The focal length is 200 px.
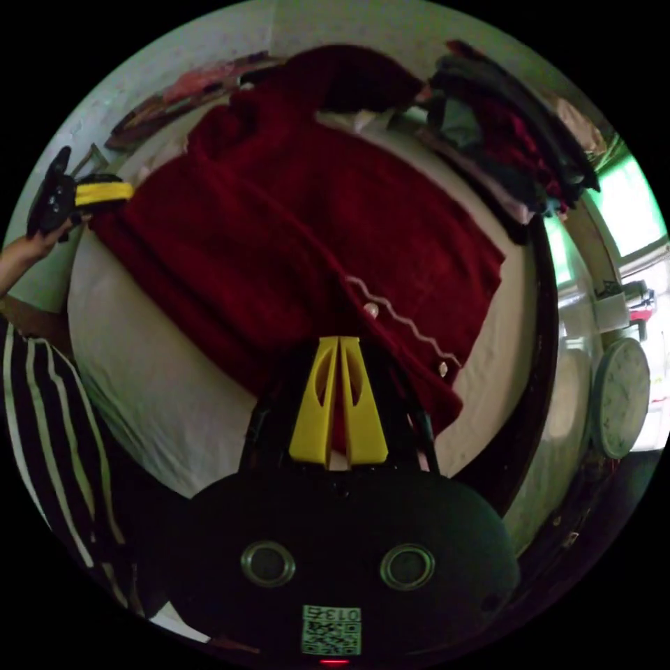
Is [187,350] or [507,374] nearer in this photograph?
[187,350]

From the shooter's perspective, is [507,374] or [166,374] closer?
[166,374]

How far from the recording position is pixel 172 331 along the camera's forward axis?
0.545 feet

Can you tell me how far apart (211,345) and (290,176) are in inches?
9.43

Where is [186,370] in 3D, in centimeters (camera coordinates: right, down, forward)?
(-15.4, 2.9, 16.5)

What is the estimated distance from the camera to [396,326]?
202 millimetres

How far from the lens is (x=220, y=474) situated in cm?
15.8

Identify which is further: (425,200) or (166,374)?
(425,200)

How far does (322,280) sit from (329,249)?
1.67 inches

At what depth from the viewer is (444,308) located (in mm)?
218

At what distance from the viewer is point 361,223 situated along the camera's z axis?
21.4 cm

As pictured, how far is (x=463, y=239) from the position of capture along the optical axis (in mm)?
241

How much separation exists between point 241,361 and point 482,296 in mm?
317

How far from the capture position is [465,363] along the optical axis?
21.5 centimetres

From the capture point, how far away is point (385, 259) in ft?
0.70

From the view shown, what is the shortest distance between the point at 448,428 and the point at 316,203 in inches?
12.77

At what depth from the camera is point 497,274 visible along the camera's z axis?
9.72 inches

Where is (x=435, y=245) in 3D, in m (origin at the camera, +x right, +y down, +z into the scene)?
(0.131, -0.130, 0.229)

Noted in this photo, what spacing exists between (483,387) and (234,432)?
0.31 m

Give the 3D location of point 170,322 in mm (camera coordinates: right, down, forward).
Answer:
(-180, -21, 167)

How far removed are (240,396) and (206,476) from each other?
10.4cm
